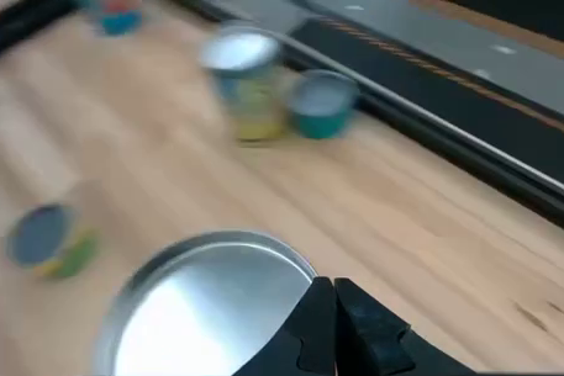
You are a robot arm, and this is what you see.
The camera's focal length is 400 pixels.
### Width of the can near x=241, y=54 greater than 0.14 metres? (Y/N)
N

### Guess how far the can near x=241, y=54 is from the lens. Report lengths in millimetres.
344 millimetres

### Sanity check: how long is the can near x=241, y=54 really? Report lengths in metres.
0.106 metres

